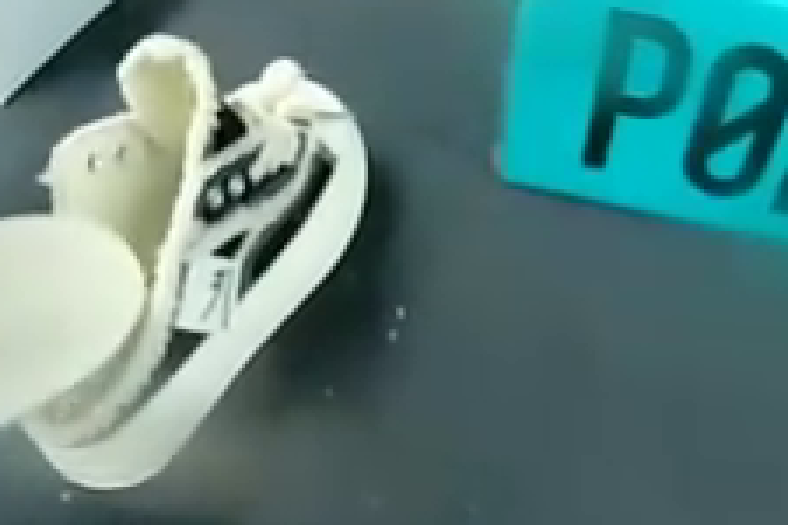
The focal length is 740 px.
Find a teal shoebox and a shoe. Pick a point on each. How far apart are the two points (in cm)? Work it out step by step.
Teal shoebox: at (747, 54), depth: about 31.1 cm
Shoe: at (236, 194), depth: about 32.6 cm
Offset in the image plane: about 26.3 cm
Depth offset = 32.6 - 31.1 = 1.5 cm
Straight-line distance = sqrt(offset in the image plane^2 + depth offset^2) = sqrt(26.3^2 + 1.5^2) = 26.3 cm
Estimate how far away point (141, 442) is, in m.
0.305
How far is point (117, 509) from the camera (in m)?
0.317
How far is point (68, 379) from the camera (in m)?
0.257
